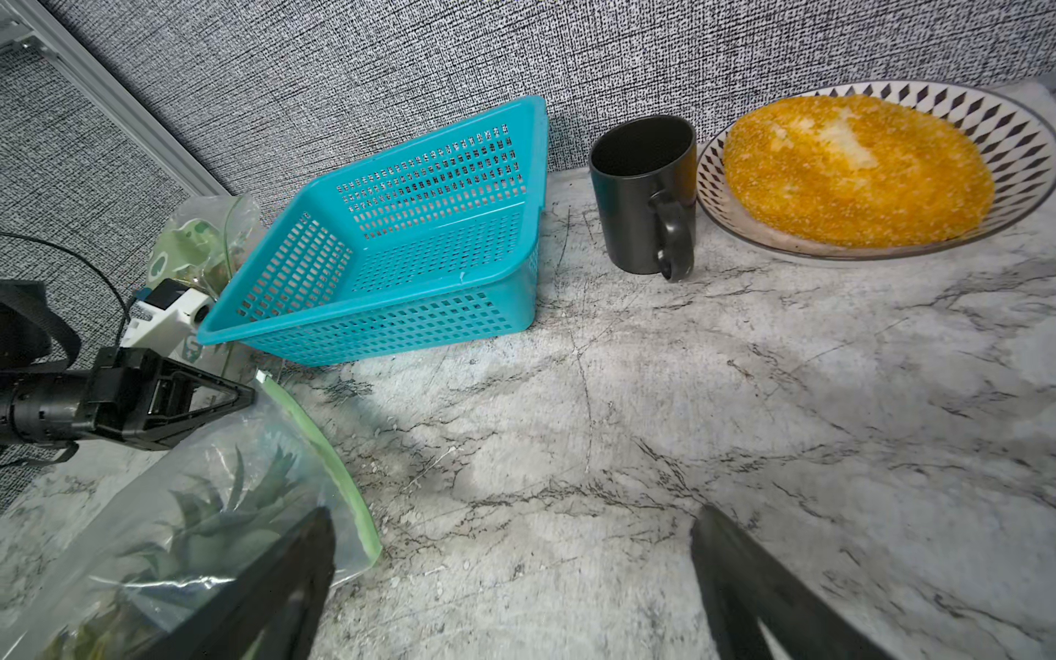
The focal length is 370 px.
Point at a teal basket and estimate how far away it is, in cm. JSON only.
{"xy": [394, 262], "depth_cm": 51.6}
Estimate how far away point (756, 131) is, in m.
0.293
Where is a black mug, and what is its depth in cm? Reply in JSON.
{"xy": [643, 157], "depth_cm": 32.9}
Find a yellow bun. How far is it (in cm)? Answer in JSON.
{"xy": [852, 170], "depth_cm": 24.7}
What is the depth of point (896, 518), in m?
0.188
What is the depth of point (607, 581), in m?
0.216
